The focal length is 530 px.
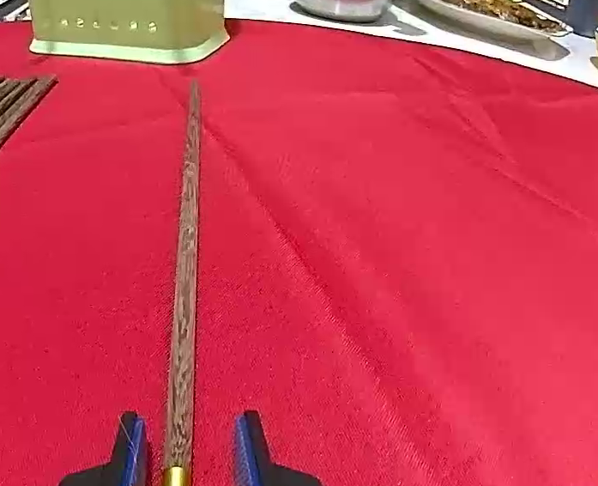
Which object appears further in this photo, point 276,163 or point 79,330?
point 276,163

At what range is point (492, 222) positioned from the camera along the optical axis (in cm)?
22.6

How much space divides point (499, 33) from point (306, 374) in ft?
1.597

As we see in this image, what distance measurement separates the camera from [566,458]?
0.137m

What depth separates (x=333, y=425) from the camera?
0.138m

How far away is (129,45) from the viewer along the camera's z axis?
1.078 ft

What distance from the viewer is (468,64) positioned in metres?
0.400

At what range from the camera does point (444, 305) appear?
181mm

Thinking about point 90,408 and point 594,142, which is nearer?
point 90,408

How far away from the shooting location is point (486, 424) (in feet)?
0.473

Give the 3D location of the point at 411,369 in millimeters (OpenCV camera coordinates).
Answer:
(35, 38, 157)

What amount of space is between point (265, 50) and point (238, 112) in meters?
0.110

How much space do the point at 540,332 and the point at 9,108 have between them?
0.934ft

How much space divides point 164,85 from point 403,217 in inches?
6.64

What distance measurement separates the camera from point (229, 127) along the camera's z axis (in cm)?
26.1

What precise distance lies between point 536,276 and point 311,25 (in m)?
0.305

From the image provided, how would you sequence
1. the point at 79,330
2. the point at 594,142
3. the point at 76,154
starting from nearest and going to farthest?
the point at 79,330, the point at 76,154, the point at 594,142

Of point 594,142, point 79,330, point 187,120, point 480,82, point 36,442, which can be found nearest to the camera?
point 36,442

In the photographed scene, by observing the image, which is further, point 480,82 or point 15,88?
point 480,82

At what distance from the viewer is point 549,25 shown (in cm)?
53.2

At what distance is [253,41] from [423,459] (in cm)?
32.8

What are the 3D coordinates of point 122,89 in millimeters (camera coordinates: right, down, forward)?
(-100, -93, 292)

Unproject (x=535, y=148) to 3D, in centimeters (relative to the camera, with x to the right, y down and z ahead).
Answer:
(14.6, -5.9, 29.6)
